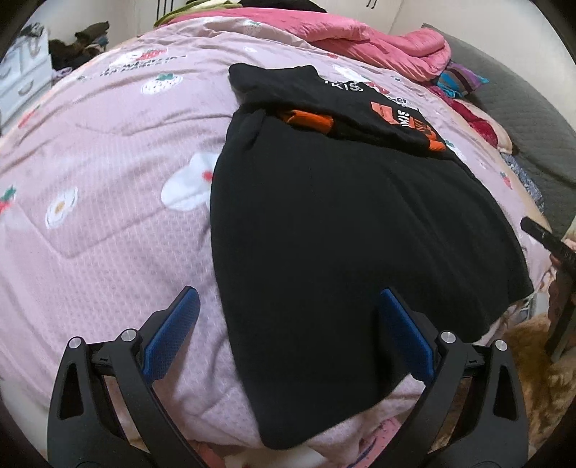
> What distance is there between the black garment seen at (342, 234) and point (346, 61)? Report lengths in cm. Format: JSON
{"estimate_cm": 75.6}
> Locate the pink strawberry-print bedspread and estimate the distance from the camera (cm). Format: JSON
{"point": [107, 187], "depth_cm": 11.7}
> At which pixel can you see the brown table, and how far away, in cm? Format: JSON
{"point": null, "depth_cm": null}
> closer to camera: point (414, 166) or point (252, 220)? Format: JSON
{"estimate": "point (252, 220)"}
